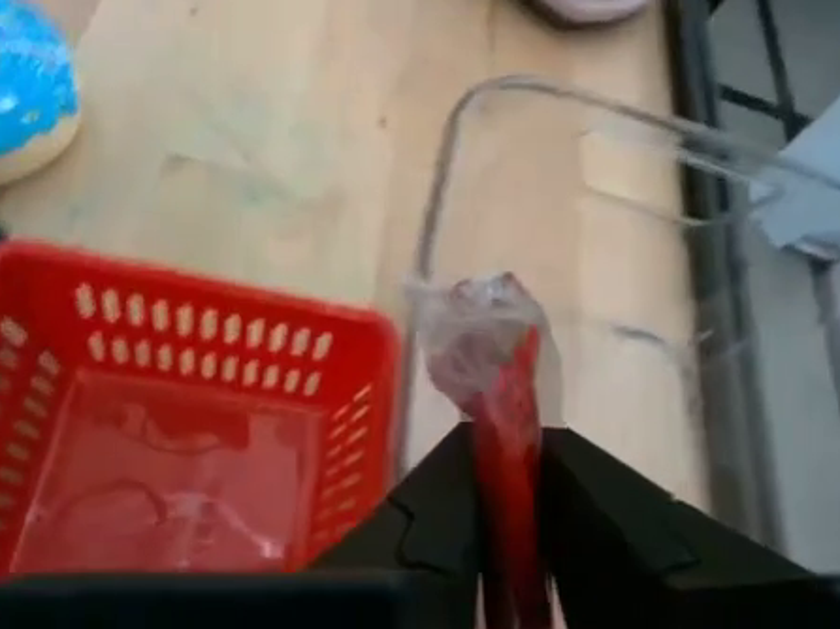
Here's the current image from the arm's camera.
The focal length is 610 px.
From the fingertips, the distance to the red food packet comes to 1.9 cm.
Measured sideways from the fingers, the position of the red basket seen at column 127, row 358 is 11.6 cm left.
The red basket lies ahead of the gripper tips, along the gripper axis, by 8.8 cm.
